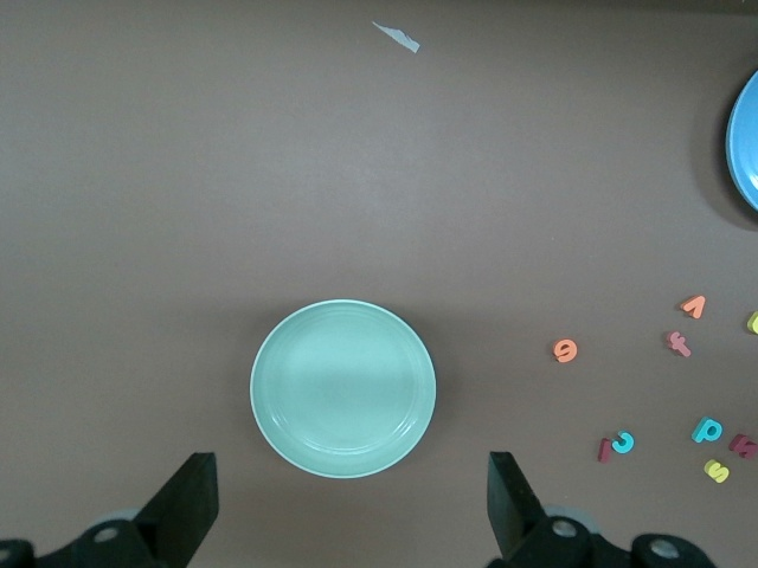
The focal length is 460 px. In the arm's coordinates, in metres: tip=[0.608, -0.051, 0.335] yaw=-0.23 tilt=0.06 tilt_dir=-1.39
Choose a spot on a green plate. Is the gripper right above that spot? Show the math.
Green plate: pixel (344, 387)
Spot straight below the gripper: (365, 304)
Error right in the image ~ -0.027 m
Error up in the image ~ -0.097 m
Image right, in the arm's axes = (cos(yaw), sin(yaw)) = (cos(-0.23), sin(-0.23)) = (0.974, -0.228)
Image up, in the arm's axes = (-sin(yaw), cos(yaw)) = (0.228, 0.974)
Move = error right * image right + error up * image up = -0.027 * (0.974, -0.228) + (-0.097) * (0.228, 0.974) = (-0.048, -0.088) m
Target = tip + move = (0.608, -0.051) + (-0.048, -0.088) = (0.560, -0.139) m
Distance to move = sqrt((-0.048)**2 + (-0.088)**2) = 0.100 m
Lined up (within 0.02 m)? 0.100 >= 0.02, so no
